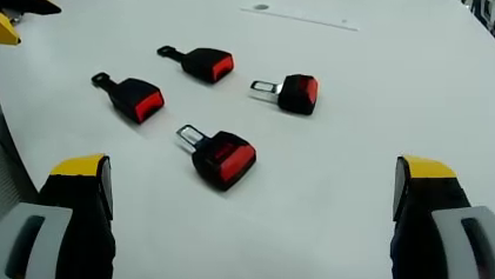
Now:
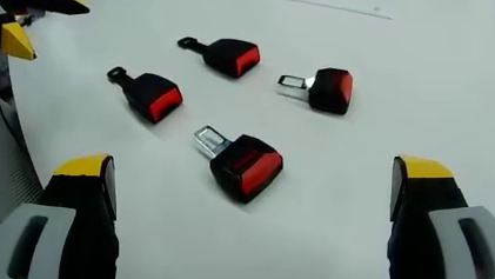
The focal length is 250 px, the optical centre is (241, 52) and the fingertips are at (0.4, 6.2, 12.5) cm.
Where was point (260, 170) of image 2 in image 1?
[237, 160]
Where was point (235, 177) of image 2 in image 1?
[216, 167]
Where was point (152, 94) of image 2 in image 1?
[137, 97]
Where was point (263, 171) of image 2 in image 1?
[240, 161]
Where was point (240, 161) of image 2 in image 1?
[219, 153]
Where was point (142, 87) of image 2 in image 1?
[127, 91]
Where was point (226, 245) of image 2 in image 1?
[209, 228]
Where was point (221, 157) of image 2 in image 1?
[201, 151]
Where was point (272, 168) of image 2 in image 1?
[247, 159]
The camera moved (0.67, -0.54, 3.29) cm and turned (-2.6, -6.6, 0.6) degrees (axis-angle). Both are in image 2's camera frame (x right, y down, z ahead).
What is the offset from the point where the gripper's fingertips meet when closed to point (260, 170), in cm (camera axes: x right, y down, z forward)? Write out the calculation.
In image 1: (237, 160)
Lens distortion: large, but it has little effect on this depth
Without the rotation = (237, 160) rotated by (2.6, 6.6, -0.6) degrees = (267, 147)
Shift in y = 147 - 170 = -23 px
Pixels from centre = 147 - 52 = 95 px
Depth = (focal length · move down - pixels from centre · move ahead) / shift = (250 · (-0.54) - 95 · 3.29) / (-23) = (-135 - 312.55) / (-23) = -447.55 / (-23) = 19.5 cm
Right of the camera ≈ 1.6 cm
Down from the camera ≈ 10.0 cm
Offset = (right, down, depth) - fingertips = (1.6, 10.0, 19.5) - (0.4, 6.2, 12.5) = (1.2, 3.8, 7.0) cm
Would the fingertips close on that exact spot? no
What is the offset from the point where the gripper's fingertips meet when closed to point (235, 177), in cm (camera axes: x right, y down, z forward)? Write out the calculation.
In image 1: (216, 167)
Lens distortion: large, but it has little effect on this depth
Without the rotation = (216, 167) rotated by (2.6, 6.6, -0.6) degrees = (246, 153)
Shift in y = 153 - 177 = -24 px
Pixels from centre = 153 - 52 = 101 px
Depth = (focal length · move down - pixels from centre · move ahead) / shift = (250 · (-0.54) - 101 · 3.29) / (-24) = (-135 - 332.29) / (-24) = -467.29 / (-24) = 19.5 cm
Right of the camera ≈ -0.5 cm
Down from the camera ≈ 10.8 cm
Offset = (right, down, depth) - fingertips = (-0.5, 10.8, 19.5) - (0.4, 6.2, 12.5) = (-0.9, 4.6, 7.0) cm
Would the fingertips close on that exact spot? no
